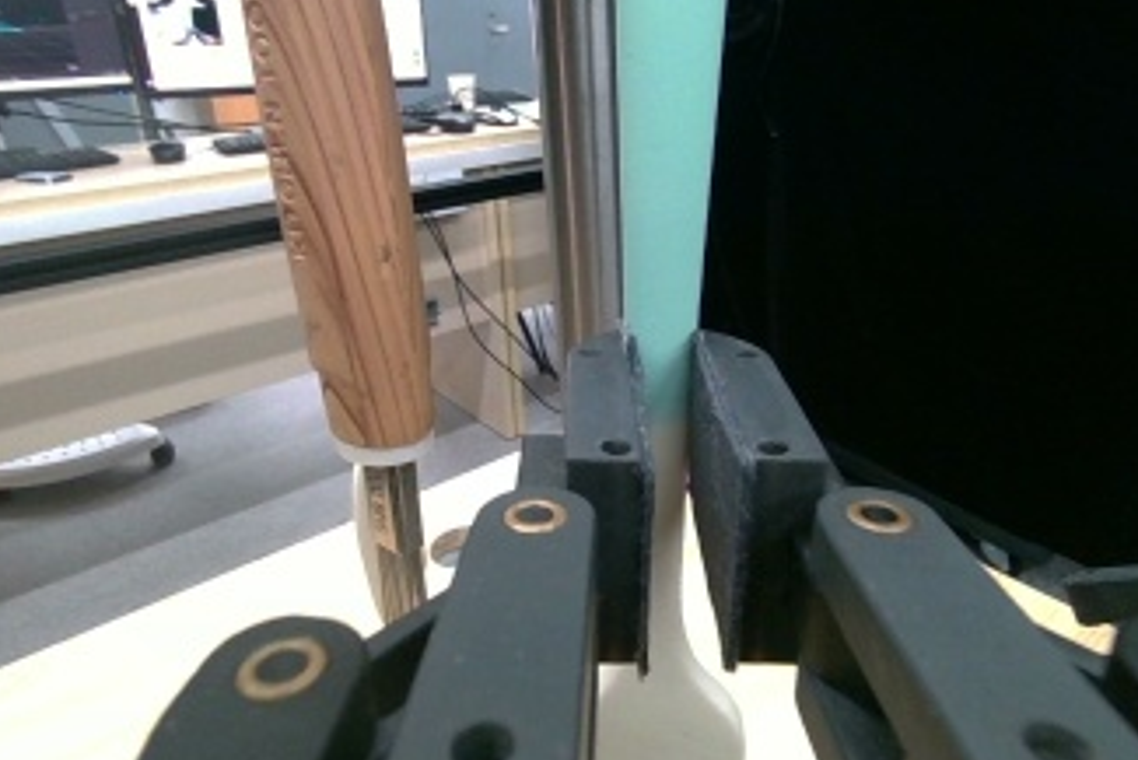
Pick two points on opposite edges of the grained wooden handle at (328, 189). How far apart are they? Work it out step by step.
True span ≈ 1.8 cm
Endpoints: (279, 197), (403, 179)
Apparent span = √((403 − 279)² + (197 − 179)²) = 125 px
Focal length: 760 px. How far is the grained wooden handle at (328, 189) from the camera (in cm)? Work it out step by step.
Depth = focal length × true span / apparent span = 760 × 1.8 / 125 = 10.9 cm
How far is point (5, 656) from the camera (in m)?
1.282
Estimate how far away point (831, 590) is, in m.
0.068
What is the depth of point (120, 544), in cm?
154.2
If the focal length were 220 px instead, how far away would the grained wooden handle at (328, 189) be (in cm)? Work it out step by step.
Depth = focal length × true span / apparent span = 220 × 1.8 / 125 = 3.2 cm
